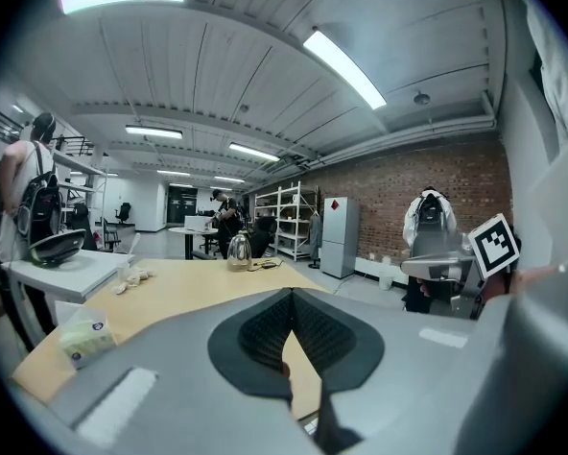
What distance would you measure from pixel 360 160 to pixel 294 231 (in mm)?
2575

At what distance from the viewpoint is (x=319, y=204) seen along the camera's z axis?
3.529 meters

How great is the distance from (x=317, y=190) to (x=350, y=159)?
1114mm

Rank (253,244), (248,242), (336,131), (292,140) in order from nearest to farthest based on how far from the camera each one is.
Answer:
1. (248,242)
2. (253,244)
3. (336,131)
4. (292,140)

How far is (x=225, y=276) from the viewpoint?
2.396ft

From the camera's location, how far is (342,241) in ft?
7.997

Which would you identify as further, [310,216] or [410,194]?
[310,216]

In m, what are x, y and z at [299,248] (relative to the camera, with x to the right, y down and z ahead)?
(0.421, 0.555, 3.827)

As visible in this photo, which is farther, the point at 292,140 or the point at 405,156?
the point at 292,140

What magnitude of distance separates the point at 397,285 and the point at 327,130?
10.505 ft

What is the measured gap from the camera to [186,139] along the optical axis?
109.98 inches

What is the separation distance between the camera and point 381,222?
2.357 meters

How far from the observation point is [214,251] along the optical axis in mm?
3591

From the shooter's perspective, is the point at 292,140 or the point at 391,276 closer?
the point at 391,276

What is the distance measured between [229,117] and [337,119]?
1.932m

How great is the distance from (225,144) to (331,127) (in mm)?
2534

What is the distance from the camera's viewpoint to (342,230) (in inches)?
95.83

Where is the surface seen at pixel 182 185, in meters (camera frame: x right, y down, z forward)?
(-3.912, -1.563, 4.817)

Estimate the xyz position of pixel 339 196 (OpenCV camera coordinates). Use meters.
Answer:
(1.256, -0.707, 3.108)

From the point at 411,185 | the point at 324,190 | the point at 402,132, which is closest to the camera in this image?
the point at 402,132

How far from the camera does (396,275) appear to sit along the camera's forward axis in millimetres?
2093

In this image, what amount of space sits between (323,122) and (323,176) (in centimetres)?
143.9

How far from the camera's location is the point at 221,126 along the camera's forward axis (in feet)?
7.141
